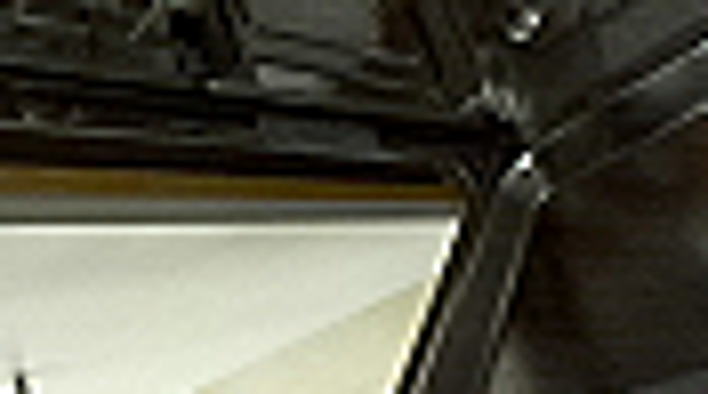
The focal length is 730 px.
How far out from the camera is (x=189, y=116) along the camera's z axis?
1.556 feet

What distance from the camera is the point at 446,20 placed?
26.54 inches

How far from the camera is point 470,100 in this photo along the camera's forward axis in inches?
26.35

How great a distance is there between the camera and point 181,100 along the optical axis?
461mm

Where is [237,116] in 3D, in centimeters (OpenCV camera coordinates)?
(-8.0, -5.5, 49.8)

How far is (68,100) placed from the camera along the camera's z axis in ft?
1.365

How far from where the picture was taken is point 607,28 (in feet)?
2.014

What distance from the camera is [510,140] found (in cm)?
65.7

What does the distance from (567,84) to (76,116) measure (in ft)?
1.342

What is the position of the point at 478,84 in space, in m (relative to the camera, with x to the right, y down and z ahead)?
(0.113, -0.102, 0.673)

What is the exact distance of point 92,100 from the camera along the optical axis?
425mm

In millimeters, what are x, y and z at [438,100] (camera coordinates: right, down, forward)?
(75, -87, 663)

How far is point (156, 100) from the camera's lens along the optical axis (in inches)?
17.76
